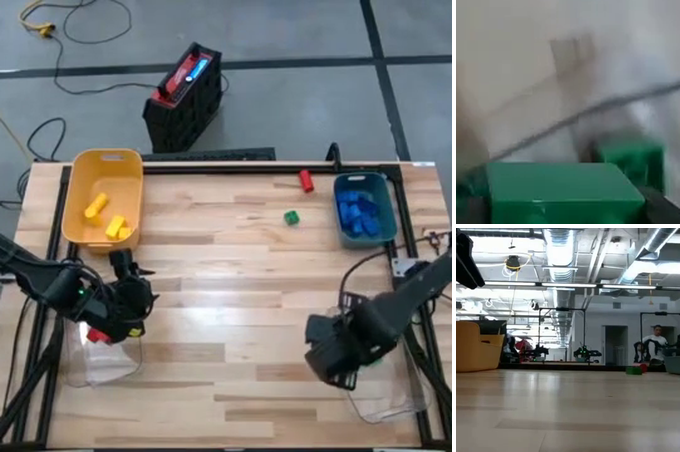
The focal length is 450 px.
- Camera-to-spot at [522, 27] range? Answer in cm.
- 23.7 centimetres
- Which one is closer to the lens, the spot at [519, 29] or the spot at [583, 208], in this image?
- the spot at [583, 208]
- Distance of the spot at [538, 45] from the lens? Answer in cm.
- 24.1 centimetres
